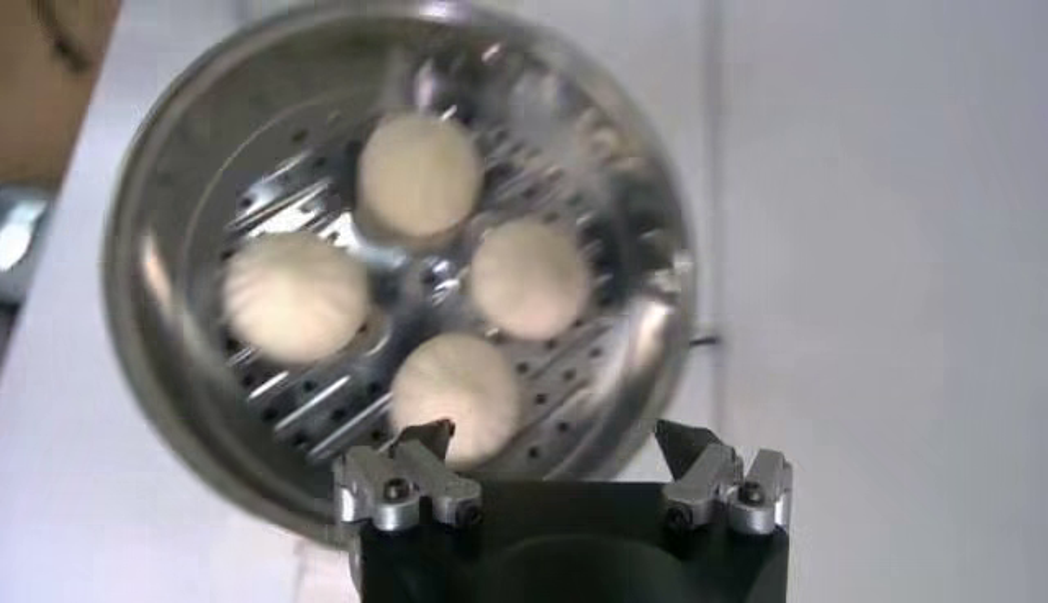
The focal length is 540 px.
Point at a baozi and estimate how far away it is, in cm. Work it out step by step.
Location: (531, 279)
Edge pixels: (478, 249), (585, 309)
Size in the image = √((585 − 478)² + (309 − 249)²) = 123 px
True size ≈ 7.7 cm
Depth = focal length × true size ÷ size in the image = 540 × 7.7 ÷ 123 = 33.8 cm
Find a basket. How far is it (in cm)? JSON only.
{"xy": [149, 279], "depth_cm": 26.4}
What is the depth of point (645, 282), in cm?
33.9
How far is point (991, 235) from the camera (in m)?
0.68
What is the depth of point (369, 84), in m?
0.36
